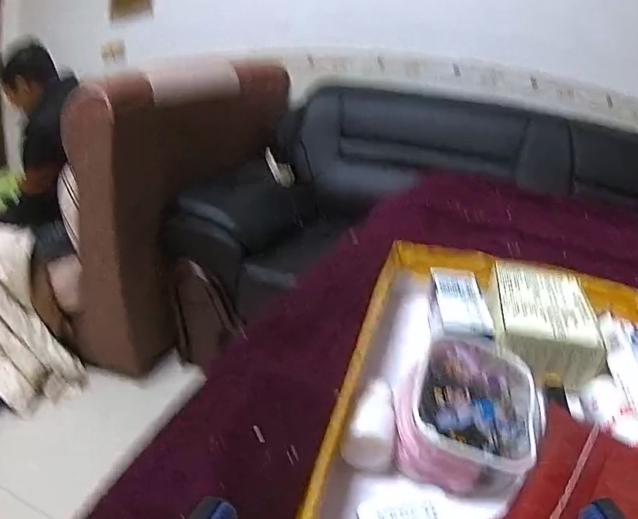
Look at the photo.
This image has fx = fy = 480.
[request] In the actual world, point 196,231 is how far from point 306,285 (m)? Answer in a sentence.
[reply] distance from point 196,231 to point 306,285 is roughly 1.00 meters
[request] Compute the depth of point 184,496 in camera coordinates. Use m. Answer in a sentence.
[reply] Point 184,496 sits 0.20 meters from the camera.
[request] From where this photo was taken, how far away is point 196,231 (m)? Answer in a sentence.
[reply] The depth of point 196,231 is 1.33 meters.
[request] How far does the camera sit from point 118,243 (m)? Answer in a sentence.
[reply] The distance between the camera and point 118,243 comes out to 1.24 meters.
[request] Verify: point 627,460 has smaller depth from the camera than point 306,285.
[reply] yes
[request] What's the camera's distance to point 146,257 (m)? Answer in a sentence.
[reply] From the lens, point 146,257 is about 1.36 meters away.
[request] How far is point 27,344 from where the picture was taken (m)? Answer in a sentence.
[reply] The camera depth at point 27,344 is 1.35 meters.
